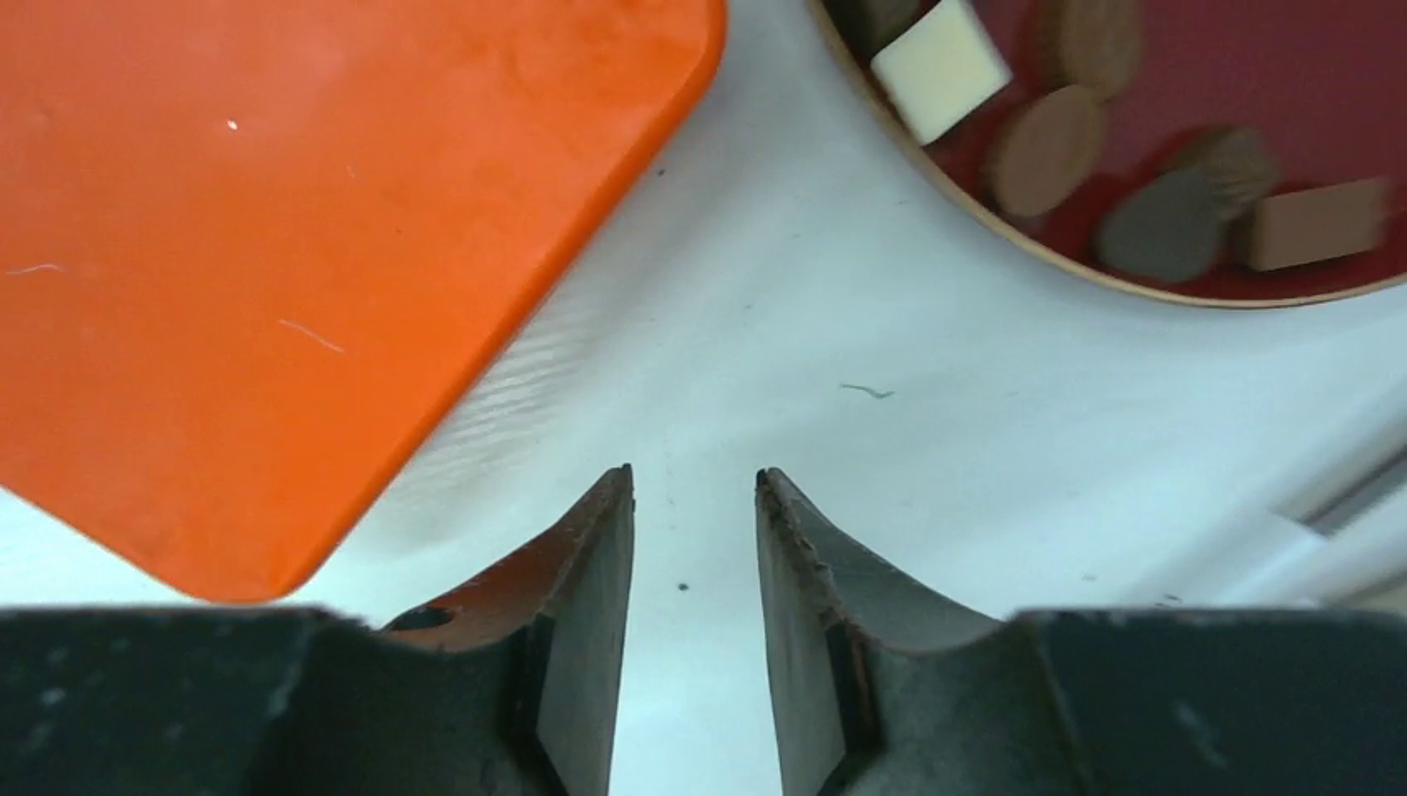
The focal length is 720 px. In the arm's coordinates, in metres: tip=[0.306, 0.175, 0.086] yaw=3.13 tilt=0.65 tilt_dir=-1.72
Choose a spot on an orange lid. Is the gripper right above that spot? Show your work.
Orange lid: at (314, 178)
Going straight down, the gripper lands at: (669, 395)
Offset right in the picture: about -0.073 m
Offset up in the picture: about 0.061 m
Picture right, in the arm's axes = (cos(yaw), sin(yaw)) = (cos(3.13), sin(3.13)) = (-1.000, 0.012)
Picture up, in the arm's axes = (-sin(yaw), cos(yaw)) = (-0.012, -1.000)
Move = offset right * picture right + offset up * picture up = -0.073 * (-1.000, 0.012) + 0.061 * (-0.012, -1.000) = (0.072, -0.062) m
Goal = tip + move = (0.306, 0.175) + (0.072, -0.062) = (0.378, 0.113) m
Distance to move = sqrt(0.072^2 + (-0.062)^2) = 0.095 m
Lined up (within 0.02 m)? 0.095 >= 0.02, so no
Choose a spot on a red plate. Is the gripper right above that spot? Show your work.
Red plate: at (1286, 67)
Going straight down, the gripper lands at: (669, 395)
Offset right in the picture: about 0.180 m
Offset up in the picture: about 0.096 m
Picture right, in the arm's axes = (cos(yaw), sin(yaw)) = (cos(3.13), sin(3.13)) = (-1.000, 0.012)
Picture up, in the arm's axes = (-sin(yaw), cos(yaw)) = (-0.012, -1.000)
Move = offset right * picture right + offset up * picture up = 0.180 * (-1.000, 0.012) + 0.096 * (-0.012, -1.000) = (-0.181, -0.094) m
Goal = tip + move = (0.306, 0.175) + (-0.181, -0.094) = (0.125, 0.081) m
Distance to move = sqrt((-0.181)^2 + (-0.094)^2) = 0.204 m
Lined up (within 0.02 m)? 0.204 >= 0.02, so no
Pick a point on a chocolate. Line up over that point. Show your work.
Chocolate: at (1316, 224)
Going straight down, the gripper lands at: (669, 395)
Offset right in the picture: about 0.186 m
Offset up in the picture: about 0.051 m
Picture right, in the arm's axes = (cos(yaw), sin(yaw)) = (cos(3.13), sin(3.13)) = (-1.000, 0.012)
Picture up, in the arm's axes = (-sin(yaw), cos(yaw)) = (-0.012, -1.000)
Move = offset right * picture right + offset up * picture up = 0.186 * (-1.000, 0.012) + 0.051 * (-0.012, -1.000) = (-0.187, -0.049) m
Goal = tip + move = (0.306, 0.175) + (-0.187, -0.049) = (0.119, 0.126) m
Distance to move = sqrt((-0.187)^2 + (-0.049)^2) = 0.193 m
Lined up to begin with (within 0.02 m)? 0.193 >= 0.02, so no
